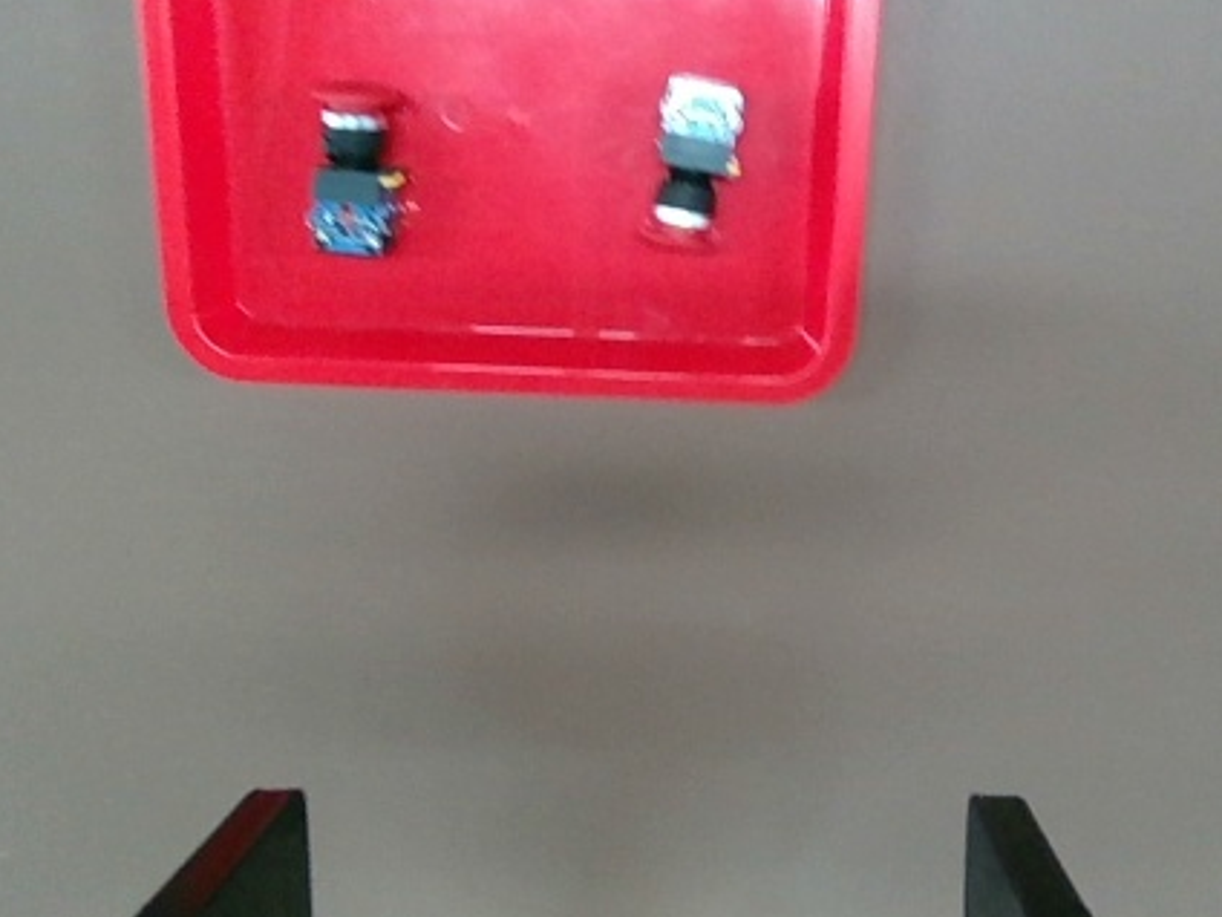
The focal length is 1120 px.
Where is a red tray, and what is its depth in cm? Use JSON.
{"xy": [531, 243], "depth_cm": 55.8}
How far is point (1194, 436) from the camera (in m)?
0.586
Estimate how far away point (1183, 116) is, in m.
0.541
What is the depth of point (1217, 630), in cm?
61.8
